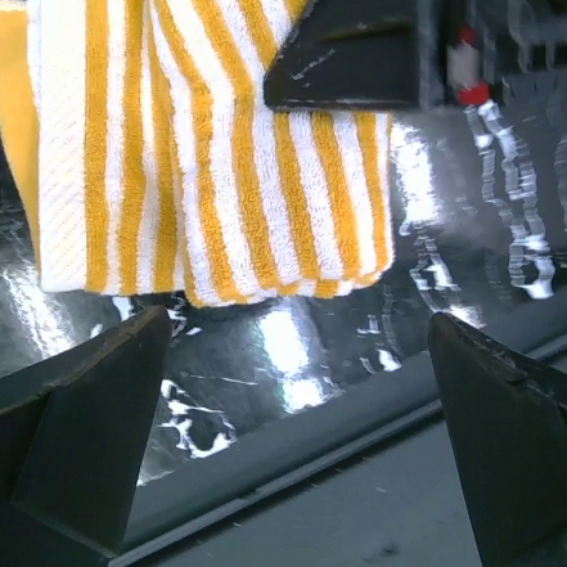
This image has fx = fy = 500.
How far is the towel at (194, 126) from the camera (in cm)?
20.7
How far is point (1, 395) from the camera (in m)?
0.083
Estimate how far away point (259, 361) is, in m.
0.263
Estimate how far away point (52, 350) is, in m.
0.236
